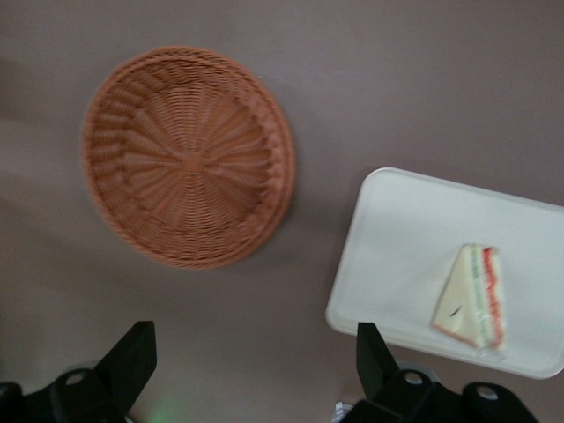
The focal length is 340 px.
What's the camera's distance to the tray at column 397, row 228 (inches)? Round it. Spell it out.
Answer:
Twenty inches.
Is the surface at column 367, row 199 out past 10 inches from the camera? Answer yes or no.
Answer:
Yes.
Give the depth of the surface at column 450, row 96 relative to the camera. Measure in inches. Round it. Spell it out.
Answer:
Eighteen inches.
Range to the surface at column 389, row 205 (inches)? Round it. Spell it out.
Answer:
Nineteen inches.
